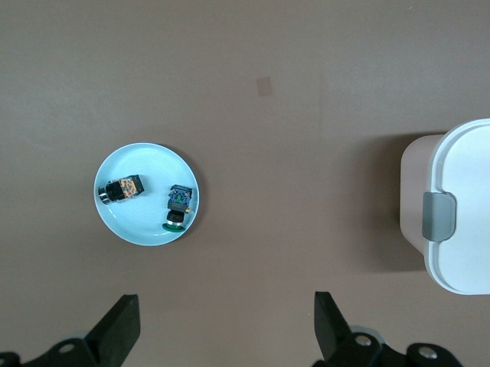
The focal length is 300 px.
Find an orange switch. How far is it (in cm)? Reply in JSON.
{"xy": [123, 189], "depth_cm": 50.4}
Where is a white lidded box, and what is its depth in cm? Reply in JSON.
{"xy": [458, 206], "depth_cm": 37.4}
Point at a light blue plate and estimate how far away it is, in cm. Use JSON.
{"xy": [145, 158], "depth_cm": 52.1}
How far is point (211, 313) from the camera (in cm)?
57.4
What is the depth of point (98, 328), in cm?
11.7
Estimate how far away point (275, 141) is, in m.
0.514
